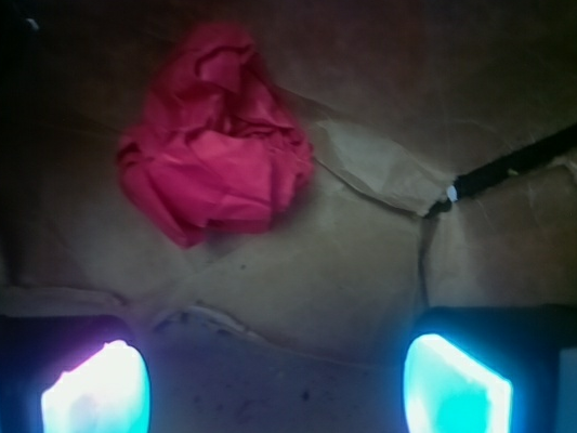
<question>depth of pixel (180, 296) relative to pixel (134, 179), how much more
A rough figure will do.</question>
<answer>29 mm</answer>
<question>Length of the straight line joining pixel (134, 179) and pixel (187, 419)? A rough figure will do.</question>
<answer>71 mm</answer>
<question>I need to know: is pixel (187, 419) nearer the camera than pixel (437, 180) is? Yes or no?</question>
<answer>Yes</answer>
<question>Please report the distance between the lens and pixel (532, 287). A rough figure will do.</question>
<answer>106 mm</answer>
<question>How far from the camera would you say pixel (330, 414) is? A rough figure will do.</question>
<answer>108 mm</answer>
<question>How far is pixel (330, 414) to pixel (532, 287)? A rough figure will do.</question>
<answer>71 mm</answer>
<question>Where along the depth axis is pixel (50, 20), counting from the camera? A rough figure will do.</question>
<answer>88 mm</answer>
